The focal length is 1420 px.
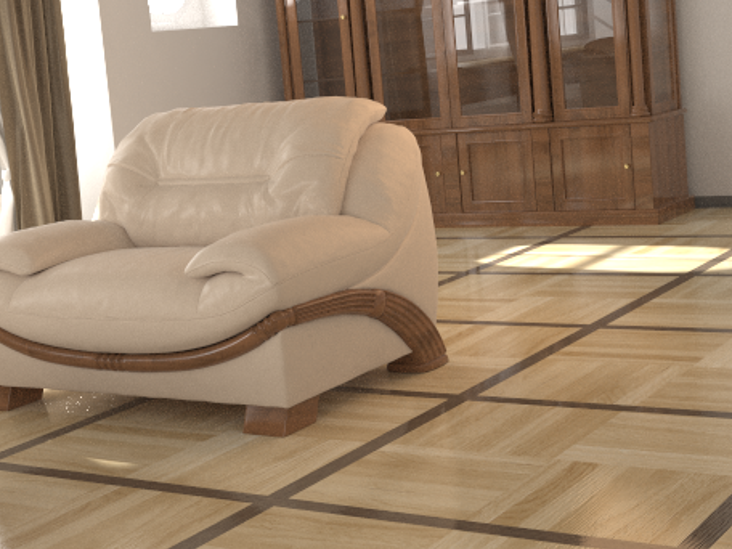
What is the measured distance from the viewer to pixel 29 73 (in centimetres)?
693

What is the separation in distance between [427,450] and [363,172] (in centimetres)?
109

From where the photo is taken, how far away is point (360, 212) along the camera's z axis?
444 centimetres

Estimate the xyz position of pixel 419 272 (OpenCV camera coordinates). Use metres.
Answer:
(0.17, -0.01, 4.59)

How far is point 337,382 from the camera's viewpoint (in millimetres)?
4178

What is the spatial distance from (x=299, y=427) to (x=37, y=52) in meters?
3.73

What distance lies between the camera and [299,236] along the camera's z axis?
4.06 meters

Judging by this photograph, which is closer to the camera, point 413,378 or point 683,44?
point 413,378

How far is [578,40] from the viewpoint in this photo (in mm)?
7523

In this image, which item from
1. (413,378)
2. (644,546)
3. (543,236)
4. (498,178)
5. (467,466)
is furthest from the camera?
(498,178)

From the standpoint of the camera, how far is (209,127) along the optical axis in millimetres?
4751

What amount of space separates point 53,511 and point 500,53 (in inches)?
192

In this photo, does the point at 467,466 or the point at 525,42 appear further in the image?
the point at 525,42

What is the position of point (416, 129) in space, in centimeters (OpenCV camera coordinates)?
(28, -82, 809)

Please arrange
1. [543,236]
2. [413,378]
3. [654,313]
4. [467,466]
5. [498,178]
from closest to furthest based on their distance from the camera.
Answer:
[467,466], [413,378], [654,313], [543,236], [498,178]

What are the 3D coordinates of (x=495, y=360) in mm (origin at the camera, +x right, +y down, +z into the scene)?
(414, 278, 4701)

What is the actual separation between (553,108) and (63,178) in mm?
2627

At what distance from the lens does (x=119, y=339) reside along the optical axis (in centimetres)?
418

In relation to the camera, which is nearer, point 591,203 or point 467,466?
point 467,466

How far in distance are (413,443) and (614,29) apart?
4.14m

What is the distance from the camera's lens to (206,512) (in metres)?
3.36

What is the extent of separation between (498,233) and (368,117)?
3.11 m

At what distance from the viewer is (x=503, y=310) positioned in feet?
18.1
